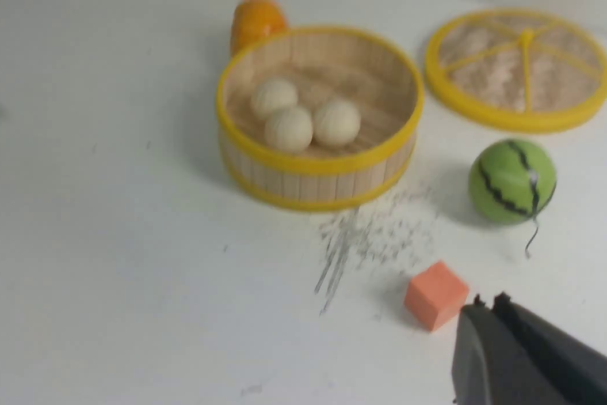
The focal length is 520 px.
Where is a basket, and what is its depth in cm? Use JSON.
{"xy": [338, 61], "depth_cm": 64.4}
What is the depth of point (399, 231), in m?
0.52
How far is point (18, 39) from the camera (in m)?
0.78
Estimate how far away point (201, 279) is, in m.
0.49
